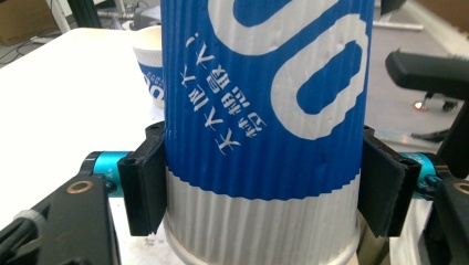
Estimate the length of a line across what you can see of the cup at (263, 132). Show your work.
Physical size: about 5.7 cm
Opposite edges: (166, 132), (362, 132)
Size in pixels = 362 - 166 = 196 px
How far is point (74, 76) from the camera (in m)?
0.398
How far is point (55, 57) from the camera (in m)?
0.447
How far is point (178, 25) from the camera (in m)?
0.058
